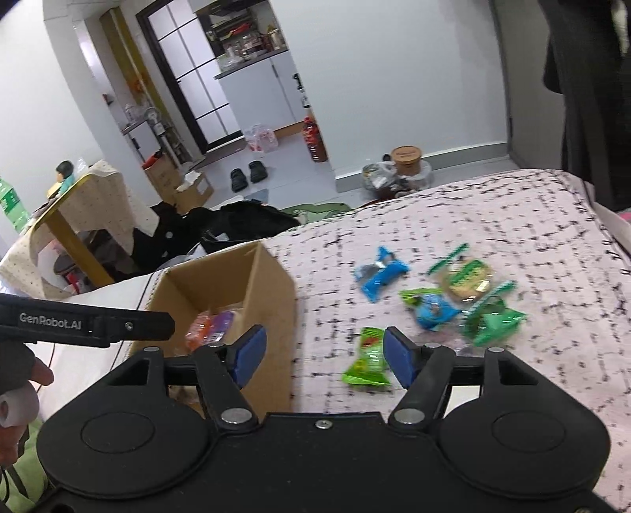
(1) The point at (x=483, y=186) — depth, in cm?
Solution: The depth is 38.1 cm.
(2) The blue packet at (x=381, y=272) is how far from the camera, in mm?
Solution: About 319 mm from the camera.
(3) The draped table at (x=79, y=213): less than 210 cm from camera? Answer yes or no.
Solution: Yes.
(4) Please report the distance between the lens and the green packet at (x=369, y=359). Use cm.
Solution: I'd say 24.6 cm.
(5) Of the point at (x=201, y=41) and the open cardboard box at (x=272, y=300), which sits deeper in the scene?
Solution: The point at (x=201, y=41) is further away.
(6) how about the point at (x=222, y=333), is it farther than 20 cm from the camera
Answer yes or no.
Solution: Yes.
